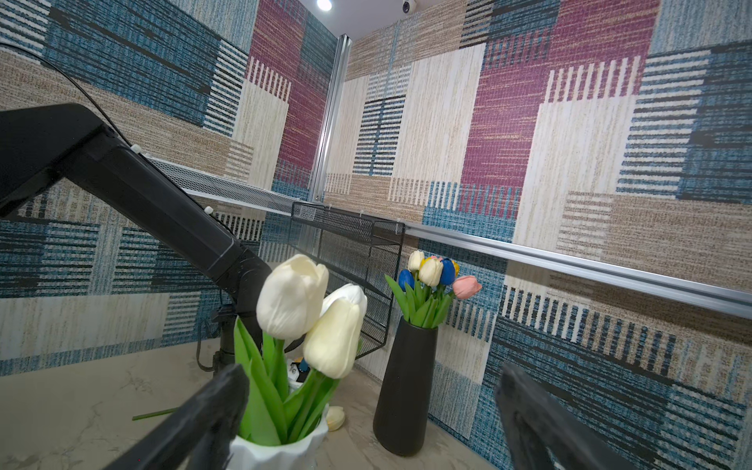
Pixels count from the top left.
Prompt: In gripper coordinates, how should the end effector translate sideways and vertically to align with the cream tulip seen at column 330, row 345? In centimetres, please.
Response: left: 2 / down: 3

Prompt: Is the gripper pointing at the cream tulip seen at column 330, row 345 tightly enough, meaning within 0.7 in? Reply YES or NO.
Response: NO.

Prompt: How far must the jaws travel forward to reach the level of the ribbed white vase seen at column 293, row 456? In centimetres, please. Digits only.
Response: 2

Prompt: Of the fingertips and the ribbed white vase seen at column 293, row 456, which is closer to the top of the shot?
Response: The fingertips.

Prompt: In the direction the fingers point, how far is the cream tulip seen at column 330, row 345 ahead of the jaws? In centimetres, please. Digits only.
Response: 5

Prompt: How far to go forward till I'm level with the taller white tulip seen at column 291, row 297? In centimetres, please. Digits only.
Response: 5

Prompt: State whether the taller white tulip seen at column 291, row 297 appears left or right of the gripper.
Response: left

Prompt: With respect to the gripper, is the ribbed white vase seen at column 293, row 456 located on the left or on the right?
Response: left

